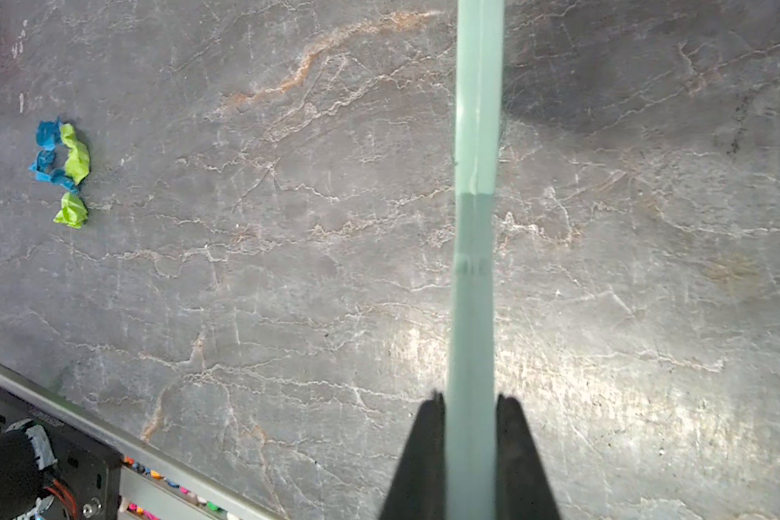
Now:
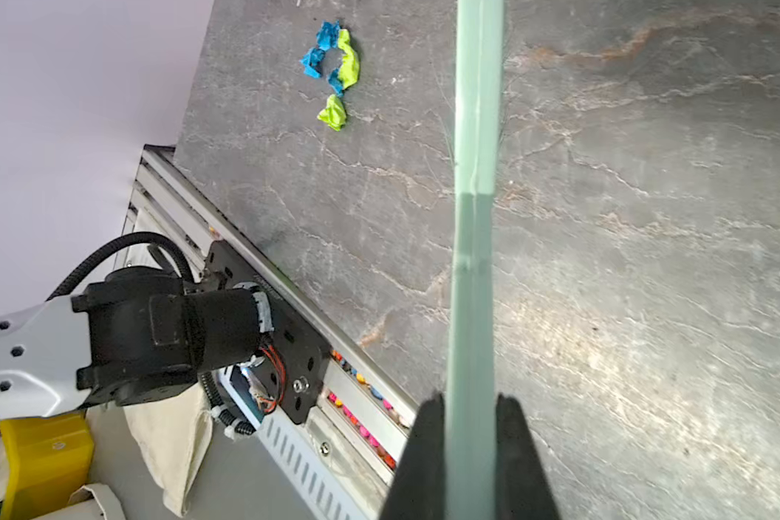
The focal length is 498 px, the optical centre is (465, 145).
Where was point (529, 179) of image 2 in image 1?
[250, 217]
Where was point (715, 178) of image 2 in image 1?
[379, 168]
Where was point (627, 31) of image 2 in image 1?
[294, 61]
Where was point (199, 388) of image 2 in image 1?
out of view
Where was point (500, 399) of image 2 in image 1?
on the gripper
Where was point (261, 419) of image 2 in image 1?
out of view
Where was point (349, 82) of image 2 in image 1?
[81, 175]
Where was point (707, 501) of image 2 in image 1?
hidden
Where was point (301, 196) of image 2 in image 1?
[61, 307]
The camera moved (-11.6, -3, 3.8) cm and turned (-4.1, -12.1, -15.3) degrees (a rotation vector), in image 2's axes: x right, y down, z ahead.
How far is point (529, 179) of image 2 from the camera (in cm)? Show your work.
In image 1: (250, 217)
Lens distortion: small
With the camera's turn undone = (250, 217) rotated by (4.1, 12.1, 15.3) degrees = (360, 136)
Parallax in x = 360 - 529 = -169 px
Pixels from centre = 360 - 465 = -105 px
Depth = (focal length × move right - pixels from centre × move ahead) / parallax = (498 × (-11.6) - (-105) × 3.8) / (-169) = (-5776.8 - (-399)) / (-169) = -5377.8 / (-169) = 31.8 cm
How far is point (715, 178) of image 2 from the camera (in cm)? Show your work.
In image 1: (379, 168)
Lens distortion: small
With the camera's turn undone = (379, 168) rotated by (4.1, 12.1, 15.3) degrees = (486, 123)
Parallax in x = 486 - 715 = -229 px
Pixels from centre = 486 - 465 = 21 px
Depth = (focal length × move right - pixels from centre × move ahead) / parallax = (498 × (-11.6) - 21 × 3.8) / (-229) = (-5776.8 - 79.8) / (-229) = -5856.6 / (-229) = 25.6 cm
